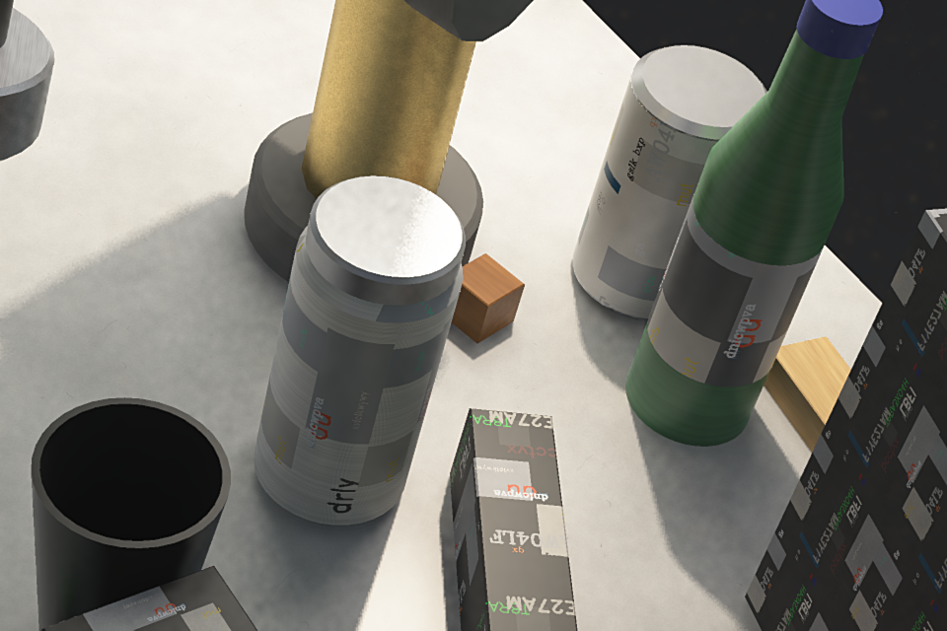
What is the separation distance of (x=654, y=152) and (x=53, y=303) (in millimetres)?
278

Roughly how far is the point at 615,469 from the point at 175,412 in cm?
24.8

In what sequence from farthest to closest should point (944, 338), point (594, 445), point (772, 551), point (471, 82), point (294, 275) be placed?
point (471, 82) > point (594, 445) > point (772, 551) > point (294, 275) > point (944, 338)

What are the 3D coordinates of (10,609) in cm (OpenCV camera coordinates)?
(-18.1, 11.5, 85.8)

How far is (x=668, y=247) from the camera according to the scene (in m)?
1.017

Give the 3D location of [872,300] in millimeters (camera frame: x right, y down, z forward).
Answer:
(200, -8, 1101)

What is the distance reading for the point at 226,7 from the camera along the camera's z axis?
1.162 meters

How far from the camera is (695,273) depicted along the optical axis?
94.2cm

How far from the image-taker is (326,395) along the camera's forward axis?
86.4 cm

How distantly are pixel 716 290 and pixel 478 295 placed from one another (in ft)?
0.398

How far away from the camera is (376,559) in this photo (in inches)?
36.00

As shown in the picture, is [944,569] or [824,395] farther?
[824,395]

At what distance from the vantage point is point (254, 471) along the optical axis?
0.935 m

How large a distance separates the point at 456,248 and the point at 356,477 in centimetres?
11.4

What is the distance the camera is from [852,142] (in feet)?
8.742

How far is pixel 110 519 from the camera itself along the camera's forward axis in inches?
33.01

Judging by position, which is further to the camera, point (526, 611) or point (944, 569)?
point (526, 611)
